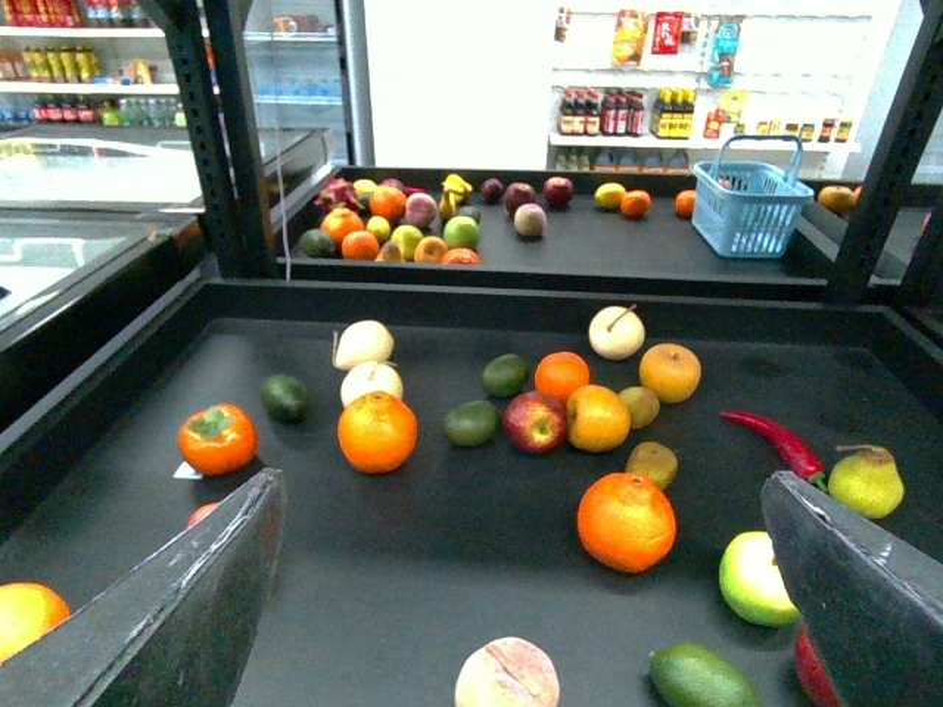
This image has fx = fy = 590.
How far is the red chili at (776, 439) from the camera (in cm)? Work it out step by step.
True span ≈ 14.3 cm
Edge pixels: (741, 411), (824, 477)
Span in the image = √((824 − 741)² + (477 − 411)²) = 106 px
Distance from the camera = focal length × true span ÷ span in the image = 590 × 14.3 ÷ 106 = 79.6 cm
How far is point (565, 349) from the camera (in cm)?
103.4
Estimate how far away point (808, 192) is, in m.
1.44
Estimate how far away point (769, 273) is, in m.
1.42
